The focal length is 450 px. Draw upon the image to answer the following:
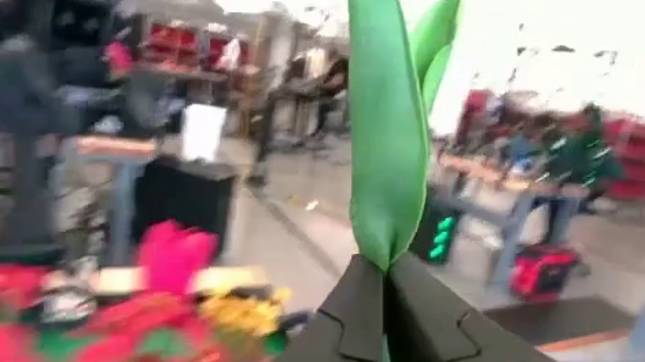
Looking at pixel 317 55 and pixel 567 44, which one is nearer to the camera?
pixel 567 44

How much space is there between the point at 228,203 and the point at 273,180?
242.4 centimetres

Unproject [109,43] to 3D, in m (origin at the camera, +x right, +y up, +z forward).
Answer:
(-0.170, 0.110, 0.358)

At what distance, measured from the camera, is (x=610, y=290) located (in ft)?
12.311

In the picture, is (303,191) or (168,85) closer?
(168,85)

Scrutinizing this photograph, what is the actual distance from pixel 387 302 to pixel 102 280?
821mm

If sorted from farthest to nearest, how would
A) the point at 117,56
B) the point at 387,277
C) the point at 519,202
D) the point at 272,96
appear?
the point at 272,96 → the point at 519,202 → the point at 117,56 → the point at 387,277

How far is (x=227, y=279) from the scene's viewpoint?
0.898 meters

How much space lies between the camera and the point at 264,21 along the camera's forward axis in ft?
18.264

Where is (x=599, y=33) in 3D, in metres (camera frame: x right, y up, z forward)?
(2.915, 1.552, 4.674)

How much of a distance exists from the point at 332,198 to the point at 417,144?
5.022m

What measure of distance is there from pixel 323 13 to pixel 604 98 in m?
3.414

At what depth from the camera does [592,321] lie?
10.286ft

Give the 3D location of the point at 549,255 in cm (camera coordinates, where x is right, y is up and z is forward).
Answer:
(173.2, -57.1, 332.0)

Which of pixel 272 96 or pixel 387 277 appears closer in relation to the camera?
pixel 387 277

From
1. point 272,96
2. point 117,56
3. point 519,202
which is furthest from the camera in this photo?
point 272,96

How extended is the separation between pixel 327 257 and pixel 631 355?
217.6 cm

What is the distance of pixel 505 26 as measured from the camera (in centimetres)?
498.1

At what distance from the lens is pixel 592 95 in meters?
4.778

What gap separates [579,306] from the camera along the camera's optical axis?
3.365 metres

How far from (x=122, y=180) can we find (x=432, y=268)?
2.561 metres

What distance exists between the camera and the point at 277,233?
149.60 inches

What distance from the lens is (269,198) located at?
15.652 feet
